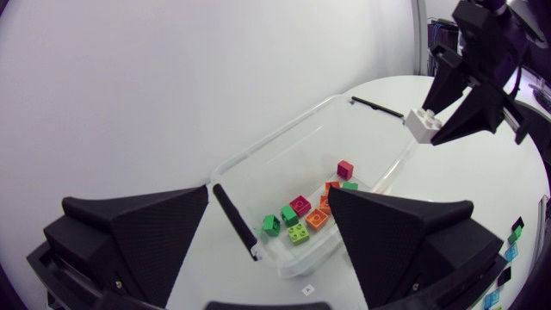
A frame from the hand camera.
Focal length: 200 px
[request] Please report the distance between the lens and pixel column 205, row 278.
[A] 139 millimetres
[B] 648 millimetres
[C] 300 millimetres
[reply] C
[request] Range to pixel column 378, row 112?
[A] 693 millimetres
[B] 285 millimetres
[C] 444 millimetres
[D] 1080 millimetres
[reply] B
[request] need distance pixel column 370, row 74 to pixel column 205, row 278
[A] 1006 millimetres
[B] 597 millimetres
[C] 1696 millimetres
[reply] A
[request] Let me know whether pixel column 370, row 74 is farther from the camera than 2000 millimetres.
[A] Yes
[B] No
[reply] B
